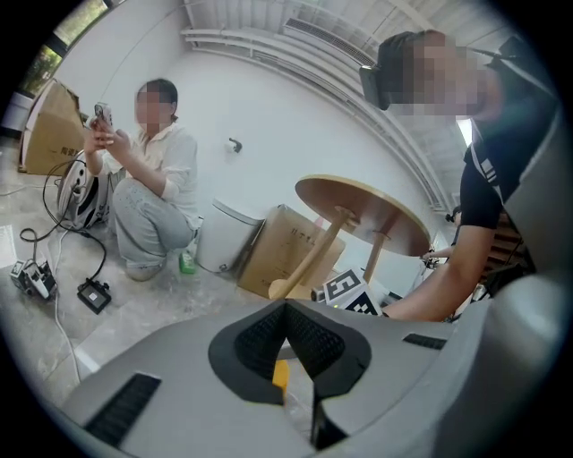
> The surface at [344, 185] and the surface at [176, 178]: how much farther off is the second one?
0.120 m
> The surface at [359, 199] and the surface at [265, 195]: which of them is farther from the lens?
The surface at [265, 195]
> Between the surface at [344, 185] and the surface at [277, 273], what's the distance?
0.752 m
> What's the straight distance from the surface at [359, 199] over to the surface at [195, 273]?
0.928 m
